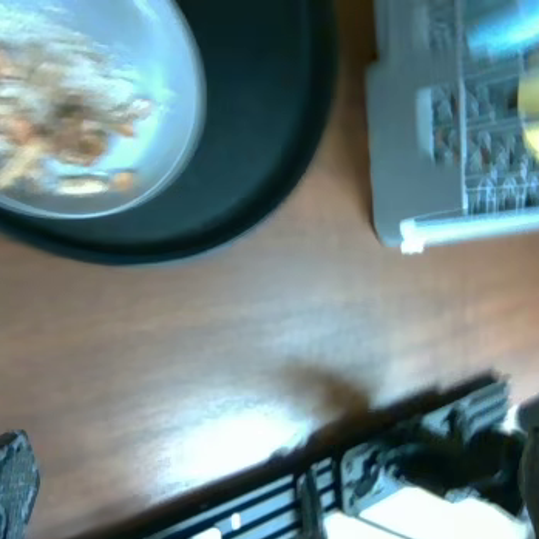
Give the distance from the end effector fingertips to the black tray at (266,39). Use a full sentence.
The separation between the fingertips and the black tray at (266,39) measures 40.6 centimetres.
